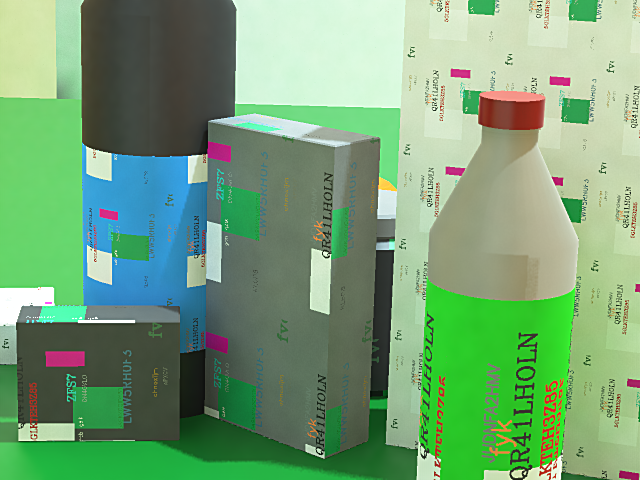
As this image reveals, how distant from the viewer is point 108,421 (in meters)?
0.832

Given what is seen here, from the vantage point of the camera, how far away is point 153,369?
826 millimetres

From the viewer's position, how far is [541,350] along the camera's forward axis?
683 mm

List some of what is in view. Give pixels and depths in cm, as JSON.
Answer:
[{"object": "bottle", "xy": [498, 309], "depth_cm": 67.4}]

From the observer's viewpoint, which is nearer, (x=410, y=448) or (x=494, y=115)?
(x=494, y=115)

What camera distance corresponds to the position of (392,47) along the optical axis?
12.962 ft

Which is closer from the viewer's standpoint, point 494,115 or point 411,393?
point 494,115

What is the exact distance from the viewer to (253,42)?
4.178 m

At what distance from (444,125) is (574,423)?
0.570 feet

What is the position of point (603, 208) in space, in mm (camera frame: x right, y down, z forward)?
(145, -16, 771)

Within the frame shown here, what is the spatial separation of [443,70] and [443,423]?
0.630ft

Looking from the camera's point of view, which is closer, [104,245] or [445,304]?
[445,304]

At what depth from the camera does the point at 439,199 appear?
0.798 m

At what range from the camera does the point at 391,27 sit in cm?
394.0

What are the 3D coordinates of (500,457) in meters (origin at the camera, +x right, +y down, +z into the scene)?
(0.083, 0.100, 0.692)

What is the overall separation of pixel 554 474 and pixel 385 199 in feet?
0.868

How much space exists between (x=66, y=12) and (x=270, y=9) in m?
0.587

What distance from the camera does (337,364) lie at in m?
0.811
